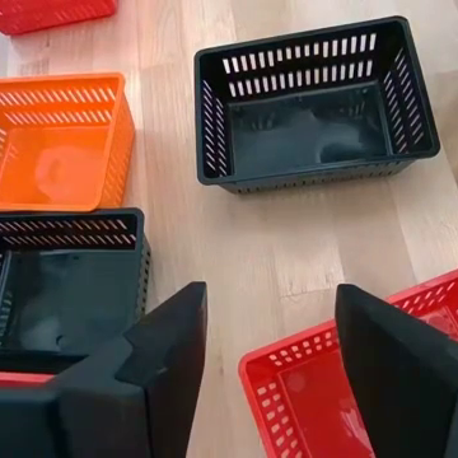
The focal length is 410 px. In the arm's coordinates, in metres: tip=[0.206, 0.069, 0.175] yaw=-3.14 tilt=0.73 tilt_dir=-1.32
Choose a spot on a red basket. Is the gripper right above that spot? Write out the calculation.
Red basket: pixel (291, 373)
Spot straight below the gripper: (304, 341)
Gap right in the image ≈ -0.013 m
Gap up in the image ≈ -0.017 m
Image right, in the arm's axes = (cos(yaw), sin(yaw)) = (cos(-3.14), sin(-3.14)) = (-1.000, -0.002)
Image up, in the arm's axes = (-sin(yaw), cos(yaw)) = (0.002, -1.000)
Move = gap right × image right + gap up × image up = -0.013 × (-1.000, -0.002) + (-0.017) × (0.002, -1.000) = (0.013, 0.017) m
New position = tip + move = (0.206, 0.069) + (0.013, 0.017) = (0.219, 0.086) m
Distance to move = √(0.013² + 0.017²) = 0.021 m
Lined up (within 0.02 m)? 0.021 ≥ 0.02, so no
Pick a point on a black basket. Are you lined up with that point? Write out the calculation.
Black basket: pixel (37, 293)
Spot straight below the gripper: (304, 341)
Gap right in the image ≈ -0.222 m
Gap up in the image ≈ 0.044 m
Image right, in the arm's axes = (cos(yaw), sin(yaw)) = (cos(-3.14), sin(-3.14)) = (-1.000, -0.002)
Image up, in the arm's axes = (-sin(yaw), cos(yaw)) = (0.002, -1.000)
Move = gap right × image right + gap up × image up = -0.222 × (-1.000, -0.002) + 0.044 × (0.002, -1.000) = (0.222, -0.044) m
New position = tip + move = (0.206, 0.069) + (0.222, -0.044) = (0.428, 0.025) m
Distance to move = √(0.222² + (-0.044)²) = 0.226 m
Lined up (within 0.02 m)? 0.226 ≥ 0.02, so no
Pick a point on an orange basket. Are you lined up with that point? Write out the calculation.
Orange basket: pixel (31, 154)
Spot straight below the gripper: (304, 341)
Gap right in the image ≈ -0.249 m
Gap up in the image ≈ 0.176 m
Image right, in the arm's axes = (cos(yaw), sin(yaw)) = (cos(-3.14), sin(-3.14)) = (-1.000, -0.002)
Image up, in the arm's axes = (-sin(yaw), cos(yaw)) = (0.002, -1.000)
Move = gap right × image right + gap up × image up = -0.249 × (-1.000, -0.002) + 0.176 × (0.002, -1.000) = (0.249, -0.176) m
New position = tip + move = (0.206, 0.069) + (0.249, -0.176) = (0.455, -0.107) m
Distance to move = √(0.249² + (-0.176)²) = 0.305 m
Lined up (within 0.02 m)? 0.305 ≥ 0.02, so no
